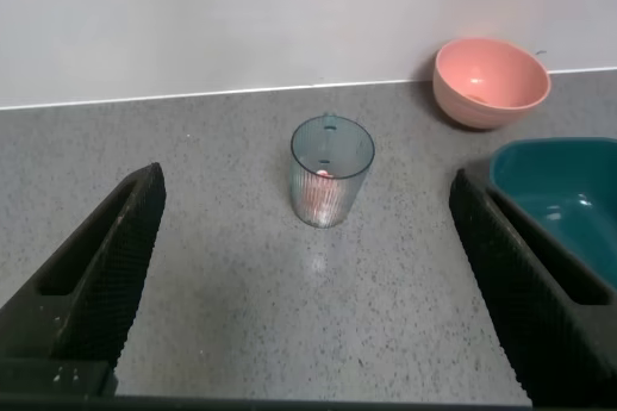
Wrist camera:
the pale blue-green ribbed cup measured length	121 mm
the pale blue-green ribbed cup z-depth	438 mm
